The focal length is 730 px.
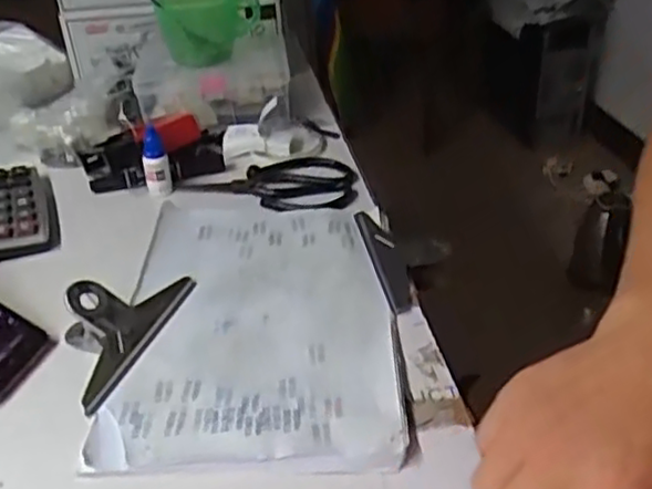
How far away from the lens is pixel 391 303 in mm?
589

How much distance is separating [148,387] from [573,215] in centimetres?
200.0

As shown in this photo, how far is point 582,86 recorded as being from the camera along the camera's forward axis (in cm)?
231.9

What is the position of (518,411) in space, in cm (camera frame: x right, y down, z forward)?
(9.1, 7.9, 34.2)

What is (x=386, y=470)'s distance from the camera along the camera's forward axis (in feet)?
1.506

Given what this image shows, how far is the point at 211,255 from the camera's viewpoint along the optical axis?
65.8 cm

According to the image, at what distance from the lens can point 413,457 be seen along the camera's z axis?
1.535ft

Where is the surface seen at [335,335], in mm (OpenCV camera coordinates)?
(8, 71, 564)

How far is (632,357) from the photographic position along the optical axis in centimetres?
32.9

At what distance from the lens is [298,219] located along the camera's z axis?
2.289 feet

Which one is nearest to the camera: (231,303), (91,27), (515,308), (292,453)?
(292,453)

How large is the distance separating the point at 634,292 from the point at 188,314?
344mm

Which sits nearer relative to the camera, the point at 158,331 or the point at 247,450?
the point at 247,450

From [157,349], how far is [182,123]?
32.2 cm

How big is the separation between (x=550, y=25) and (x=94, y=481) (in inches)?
83.31

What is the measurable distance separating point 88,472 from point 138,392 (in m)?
0.067

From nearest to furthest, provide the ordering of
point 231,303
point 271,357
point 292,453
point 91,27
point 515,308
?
point 292,453, point 271,357, point 231,303, point 91,27, point 515,308

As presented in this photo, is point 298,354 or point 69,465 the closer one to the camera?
point 69,465

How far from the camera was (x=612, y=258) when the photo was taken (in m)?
1.635

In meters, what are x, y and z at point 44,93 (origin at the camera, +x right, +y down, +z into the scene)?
(-0.372, -0.200, 0.977)

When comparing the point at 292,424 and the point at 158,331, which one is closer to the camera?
the point at 292,424

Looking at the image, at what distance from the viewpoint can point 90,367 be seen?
1.817 feet

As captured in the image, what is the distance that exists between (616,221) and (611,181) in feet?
1.880
